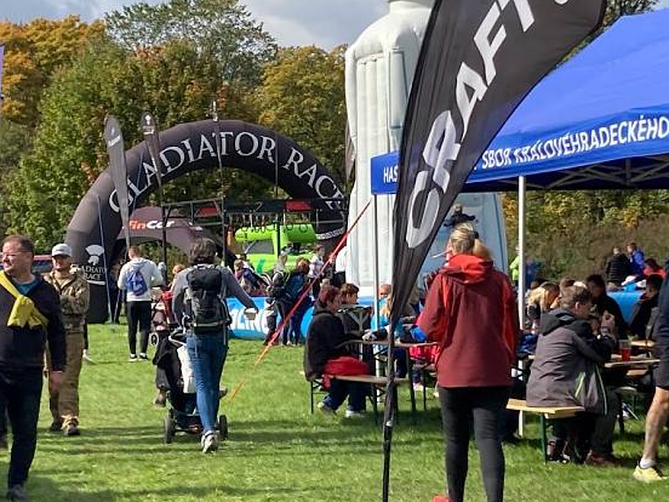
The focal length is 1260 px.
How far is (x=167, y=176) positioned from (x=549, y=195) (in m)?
14.0

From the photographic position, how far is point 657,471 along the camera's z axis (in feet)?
28.2

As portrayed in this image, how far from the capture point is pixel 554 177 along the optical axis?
488 inches

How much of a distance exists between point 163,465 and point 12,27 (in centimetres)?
5571

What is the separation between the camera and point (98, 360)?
62.8 feet

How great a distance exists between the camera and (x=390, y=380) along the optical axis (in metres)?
6.13

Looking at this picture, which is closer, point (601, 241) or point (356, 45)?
point (356, 45)

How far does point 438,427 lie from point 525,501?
336 cm

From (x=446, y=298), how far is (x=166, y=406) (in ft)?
22.1

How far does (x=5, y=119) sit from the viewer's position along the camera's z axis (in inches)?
2357

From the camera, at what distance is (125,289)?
19.2 m

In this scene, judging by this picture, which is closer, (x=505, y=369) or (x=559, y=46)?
(x=559, y=46)

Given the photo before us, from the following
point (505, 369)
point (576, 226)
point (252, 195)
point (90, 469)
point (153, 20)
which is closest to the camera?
point (505, 369)

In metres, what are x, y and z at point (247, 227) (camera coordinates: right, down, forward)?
(-2.30, -0.63, 33.41)

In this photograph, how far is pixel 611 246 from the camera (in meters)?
31.3

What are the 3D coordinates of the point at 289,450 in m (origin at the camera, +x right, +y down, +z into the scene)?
(-0.37, 1.62, 10.29)

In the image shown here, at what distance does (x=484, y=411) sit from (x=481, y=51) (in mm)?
2179

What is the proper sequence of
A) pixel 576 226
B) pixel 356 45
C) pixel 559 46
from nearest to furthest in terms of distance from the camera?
pixel 559 46 < pixel 356 45 < pixel 576 226

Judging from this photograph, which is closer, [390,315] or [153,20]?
[390,315]

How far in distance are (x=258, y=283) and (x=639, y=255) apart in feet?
26.4

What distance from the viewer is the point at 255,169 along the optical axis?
101 ft

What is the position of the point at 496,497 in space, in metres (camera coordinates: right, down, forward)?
(0.87, 1.32, 6.82)

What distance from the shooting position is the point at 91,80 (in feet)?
154
